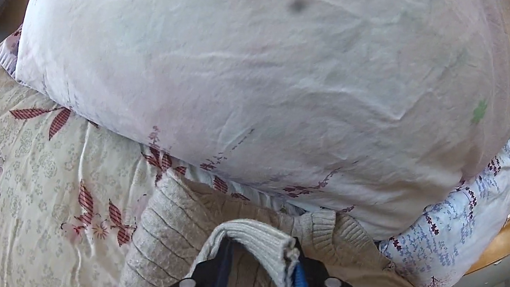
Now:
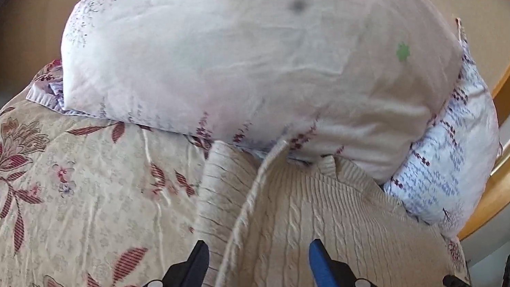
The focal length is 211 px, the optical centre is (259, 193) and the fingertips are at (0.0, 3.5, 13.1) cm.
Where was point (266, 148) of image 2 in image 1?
[247, 185]
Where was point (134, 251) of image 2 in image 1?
out of view
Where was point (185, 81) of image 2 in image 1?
[125, 71]
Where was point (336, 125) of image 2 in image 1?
[355, 185]
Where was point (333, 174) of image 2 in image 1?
[329, 232]
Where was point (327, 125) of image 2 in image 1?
[343, 184]
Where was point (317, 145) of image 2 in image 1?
[319, 199]
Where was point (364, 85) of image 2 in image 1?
[419, 144]
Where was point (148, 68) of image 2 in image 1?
[80, 43]
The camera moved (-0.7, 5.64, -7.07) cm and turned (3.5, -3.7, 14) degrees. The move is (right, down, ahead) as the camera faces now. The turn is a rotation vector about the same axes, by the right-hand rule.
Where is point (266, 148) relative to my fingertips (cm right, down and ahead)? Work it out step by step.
In image 1: (247, 185)
Lens distortion: small
Without the rotation = (247, 185) rotated by (-3.5, 3.7, -14) degrees = (260, 199)
Disparity in y = 199 - 148 = 51 px
Pixels from centre = 199 - 193 = 6 px
Depth = (focal length * move down - pixels from centre * move ahead) / disparity = (211 * 5.64 - 6 * (-7.07)) / 51 = (1190.04 - (-42.42)) / 51 = 1232.46 / 51 = 24.2 cm
Right of the camera = (x - centre x) * depth / focal length = (266 - 259) * 24.2 / 211 = 0.8 cm
Down from the camera = (y - centre y) * depth / focal length = (148 - 193) * 24.2 / 211 = -5.2 cm
From the fingertips = (right, down, depth) - fingertips = (0.8, -5.2, 24.2) - (0.0, 3.5, 13.1) = (0.8, -8.7, 11.1) cm
Between the fingers? no
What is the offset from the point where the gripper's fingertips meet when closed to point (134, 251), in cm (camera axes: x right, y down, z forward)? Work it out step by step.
In image 1: out of view, so can't triangulate
Estimated depth ~ 13.6 cm
Right of the camera ~ -9.6 cm
Down from the camera ~ 4.4 cm
From the fingertips = (right, down, depth) - fingertips = (-9.6, 4.4, 13.6) - (0.0, 3.5, 13.1) = (-9.6, 0.9, 0.5) cm
Between the fingers? no
